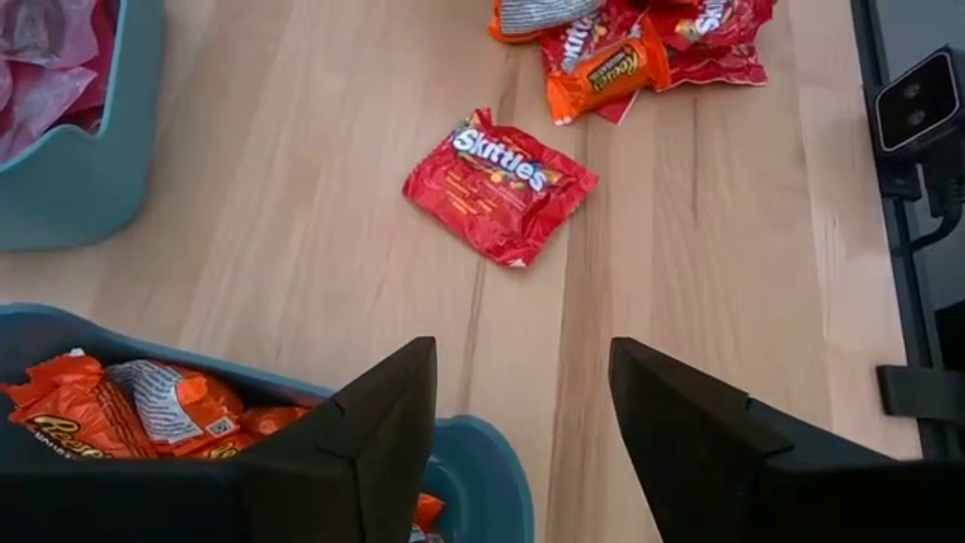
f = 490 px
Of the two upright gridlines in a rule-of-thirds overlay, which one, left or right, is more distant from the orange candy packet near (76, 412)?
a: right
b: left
a
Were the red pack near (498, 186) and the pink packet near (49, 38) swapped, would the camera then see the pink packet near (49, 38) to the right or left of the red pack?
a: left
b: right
b
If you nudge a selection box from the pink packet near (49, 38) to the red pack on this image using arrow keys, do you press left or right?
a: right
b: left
a
